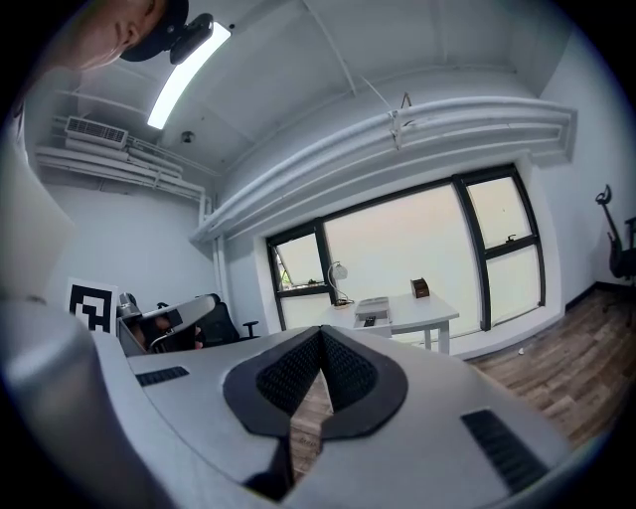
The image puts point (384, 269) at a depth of 1.57 m.
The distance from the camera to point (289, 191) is 1.48 m.
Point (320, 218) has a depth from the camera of 1.87 m.
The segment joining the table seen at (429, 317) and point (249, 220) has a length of 2.30 m.
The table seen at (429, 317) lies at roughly 0.62 m from the camera.
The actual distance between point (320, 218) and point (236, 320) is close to 2.10 m.
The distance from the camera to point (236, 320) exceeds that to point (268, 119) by 0.50 m.
